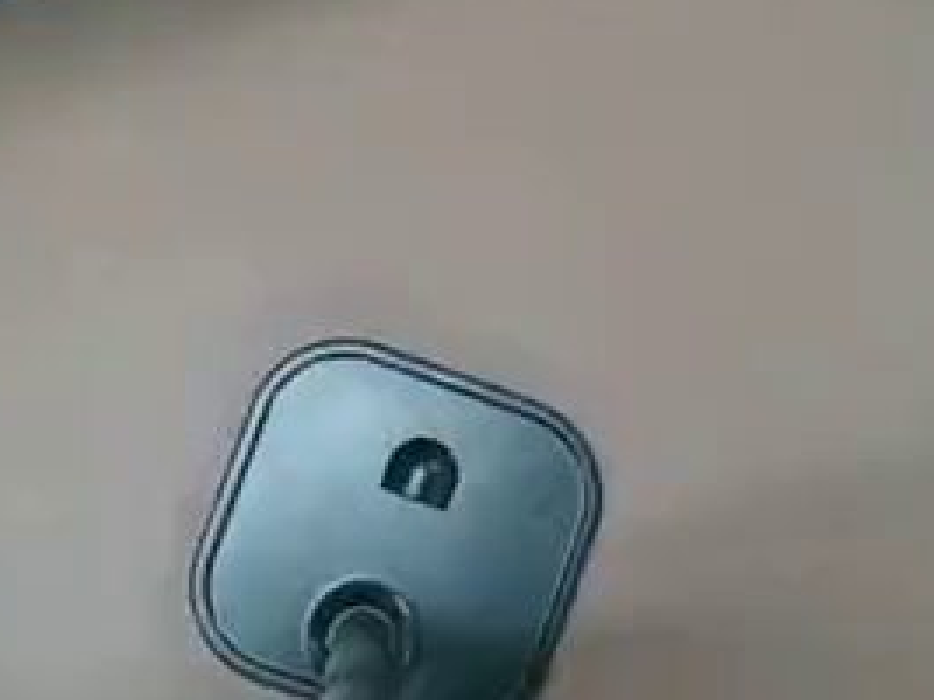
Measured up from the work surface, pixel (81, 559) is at 0 mm.
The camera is 481 mm above the work surface.
